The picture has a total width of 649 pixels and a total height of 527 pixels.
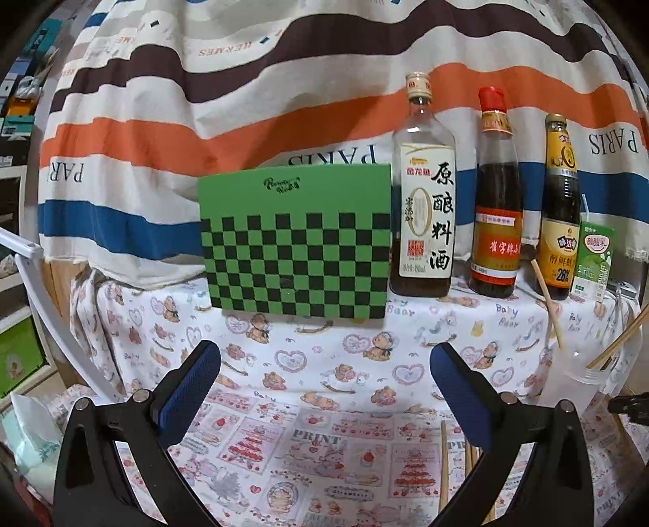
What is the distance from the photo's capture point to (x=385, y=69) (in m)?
0.26

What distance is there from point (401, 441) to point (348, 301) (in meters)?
0.18

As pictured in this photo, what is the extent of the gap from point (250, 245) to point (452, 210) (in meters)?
0.20

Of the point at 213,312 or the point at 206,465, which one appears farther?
the point at 213,312

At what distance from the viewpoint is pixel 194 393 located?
3.08 inches

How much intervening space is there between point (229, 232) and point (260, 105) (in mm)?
158

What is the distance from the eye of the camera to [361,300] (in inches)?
8.42

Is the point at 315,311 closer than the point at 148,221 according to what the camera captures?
Yes

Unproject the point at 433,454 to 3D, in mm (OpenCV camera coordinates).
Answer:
(119, 197, 194)

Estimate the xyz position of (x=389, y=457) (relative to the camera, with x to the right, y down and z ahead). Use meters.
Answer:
(0.069, 0.196, 0.201)

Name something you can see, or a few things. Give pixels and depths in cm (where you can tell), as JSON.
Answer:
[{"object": "clear plastic cup", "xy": [572, 380]}, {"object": "small green drink carton", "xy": [592, 259]}, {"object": "green checkered board", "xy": [296, 238], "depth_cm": 20.6}]

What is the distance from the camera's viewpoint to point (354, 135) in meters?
0.31

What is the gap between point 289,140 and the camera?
28.5 centimetres

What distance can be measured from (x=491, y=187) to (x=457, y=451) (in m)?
0.30

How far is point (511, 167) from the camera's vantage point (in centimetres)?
20.9

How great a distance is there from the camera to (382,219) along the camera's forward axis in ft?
0.63

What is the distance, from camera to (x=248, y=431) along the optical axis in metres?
0.24

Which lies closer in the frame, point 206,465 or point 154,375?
point 206,465
